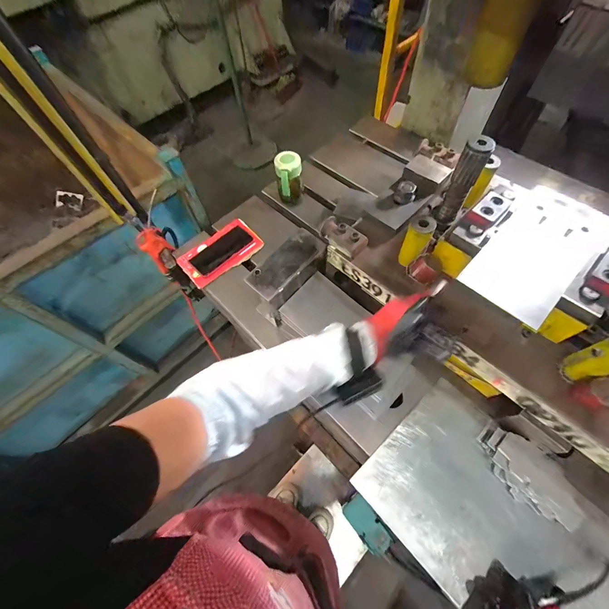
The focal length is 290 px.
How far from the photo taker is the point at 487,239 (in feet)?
1.492

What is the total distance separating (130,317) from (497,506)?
1.225m

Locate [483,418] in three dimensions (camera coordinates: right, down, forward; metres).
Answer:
(0.328, 0.208, 0.539)

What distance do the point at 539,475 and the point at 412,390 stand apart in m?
0.225

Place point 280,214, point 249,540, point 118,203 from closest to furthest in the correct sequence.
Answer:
point 249,540 < point 118,203 < point 280,214

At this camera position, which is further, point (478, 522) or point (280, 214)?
point (280, 214)

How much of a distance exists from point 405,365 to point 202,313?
1272 millimetres

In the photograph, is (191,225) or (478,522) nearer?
(478,522)

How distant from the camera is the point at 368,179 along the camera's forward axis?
925 mm

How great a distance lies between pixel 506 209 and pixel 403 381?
0.342m

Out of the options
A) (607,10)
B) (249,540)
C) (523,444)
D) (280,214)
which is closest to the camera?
(607,10)

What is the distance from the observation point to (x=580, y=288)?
410mm

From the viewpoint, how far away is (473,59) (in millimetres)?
275

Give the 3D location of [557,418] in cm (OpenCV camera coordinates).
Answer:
(36.7, 16.6, 42.8)

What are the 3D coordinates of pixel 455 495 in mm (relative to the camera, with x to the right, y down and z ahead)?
(251, 318, 490)

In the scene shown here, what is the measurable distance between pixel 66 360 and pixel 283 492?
3.223 feet

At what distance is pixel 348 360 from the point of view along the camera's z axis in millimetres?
376

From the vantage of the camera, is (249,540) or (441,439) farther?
(441,439)

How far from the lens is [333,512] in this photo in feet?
3.937

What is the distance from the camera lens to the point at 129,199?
2.428 feet

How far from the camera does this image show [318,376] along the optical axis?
14.28 inches

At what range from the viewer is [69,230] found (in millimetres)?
786

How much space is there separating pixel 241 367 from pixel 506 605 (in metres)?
0.496
